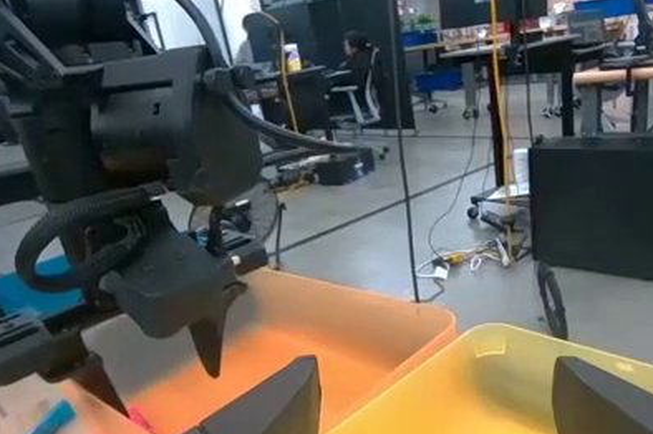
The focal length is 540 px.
- From the camera's perspective, should a hand pushing the blue marker at [57, 418] sideways toward the gripper start on its left or right side?
- Left.
- Would the test x < width / 2 evaluate to true for the blue marker at [57, 418]?
- Yes.
